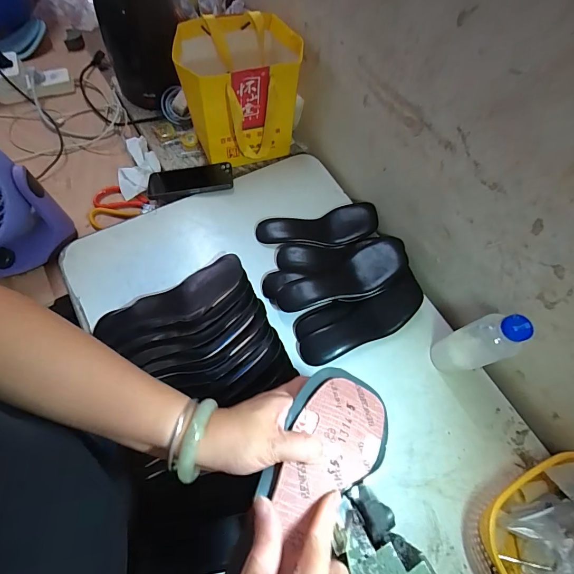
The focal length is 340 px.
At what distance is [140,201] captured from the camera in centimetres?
68.9

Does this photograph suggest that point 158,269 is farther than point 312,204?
No

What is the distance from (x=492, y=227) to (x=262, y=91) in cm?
42.6

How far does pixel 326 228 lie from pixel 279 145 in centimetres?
21.7

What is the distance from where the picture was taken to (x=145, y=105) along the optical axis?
2.400 feet

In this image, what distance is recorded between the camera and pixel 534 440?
1.680ft

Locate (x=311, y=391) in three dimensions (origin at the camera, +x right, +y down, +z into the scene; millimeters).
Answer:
(24, 104, 343)

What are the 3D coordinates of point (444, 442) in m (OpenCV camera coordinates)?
(0.230, 0.227, 0.502)

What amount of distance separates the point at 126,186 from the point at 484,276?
66.7cm

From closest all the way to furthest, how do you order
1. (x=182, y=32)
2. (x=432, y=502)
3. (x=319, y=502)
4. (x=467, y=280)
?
1. (x=319, y=502)
2. (x=432, y=502)
3. (x=467, y=280)
4. (x=182, y=32)

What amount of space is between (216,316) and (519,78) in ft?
1.492

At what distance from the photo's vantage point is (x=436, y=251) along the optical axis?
560 mm

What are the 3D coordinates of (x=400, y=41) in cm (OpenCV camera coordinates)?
(15.8, -34.0, 47.8)

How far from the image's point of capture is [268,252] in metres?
0.609

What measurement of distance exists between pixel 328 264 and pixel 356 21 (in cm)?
37.1

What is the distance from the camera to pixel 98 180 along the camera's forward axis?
751mm

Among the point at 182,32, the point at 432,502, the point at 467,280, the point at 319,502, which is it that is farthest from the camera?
the point at 182,32

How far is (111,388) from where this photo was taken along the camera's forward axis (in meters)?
0.288

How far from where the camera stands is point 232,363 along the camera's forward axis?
1.545 feet

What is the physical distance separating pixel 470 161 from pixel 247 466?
43.9cm

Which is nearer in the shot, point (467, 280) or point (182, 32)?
point (467, 280)

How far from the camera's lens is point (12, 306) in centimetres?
28.3

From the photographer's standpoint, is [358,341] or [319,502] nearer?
[319,502]
